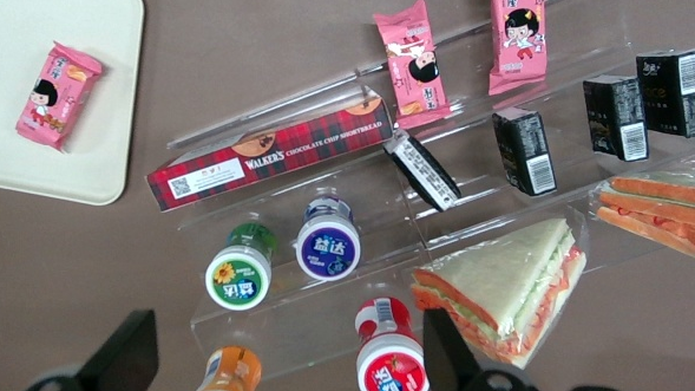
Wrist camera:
How far up or down in the gripper frame must the TCP shift to be aligned with the small yogurt bottles?
1: down by 0.124 metres 2: up by 0.124 metres
Answer:
1
Is the wedge sandwich at a distance of less than 0.4 metres from the tips of the gripper fingers?
1: No 2: Yes
Answer:
2
Project the fingertip-to-small yogurt bottles vector onto the approach axis: how long is it?
1: 0.514 metres 2: 0.351 metres 3: 0.240 metres 4: 0.164 metres
Answer:
4
Left or right: where is the small yogurt bottles relative to the jaws?
1: right 2: left
Answer:
1
